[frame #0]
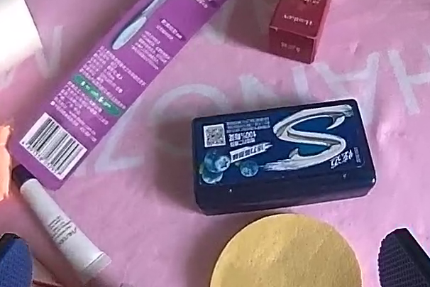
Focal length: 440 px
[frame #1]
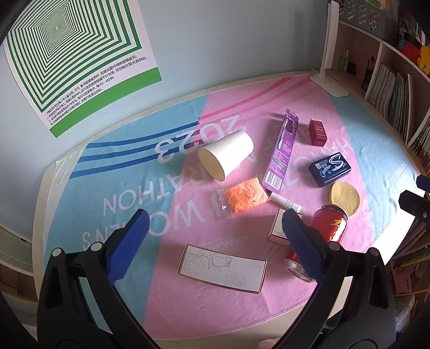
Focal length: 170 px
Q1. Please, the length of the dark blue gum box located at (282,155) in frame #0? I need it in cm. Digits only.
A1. 9.1

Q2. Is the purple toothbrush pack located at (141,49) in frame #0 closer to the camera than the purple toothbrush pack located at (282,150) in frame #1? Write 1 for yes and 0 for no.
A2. 1

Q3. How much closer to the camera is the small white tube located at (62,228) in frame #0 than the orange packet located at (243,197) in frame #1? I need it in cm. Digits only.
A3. 4.5

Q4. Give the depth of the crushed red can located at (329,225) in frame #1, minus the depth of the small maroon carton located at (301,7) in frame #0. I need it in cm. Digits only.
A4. -6.9

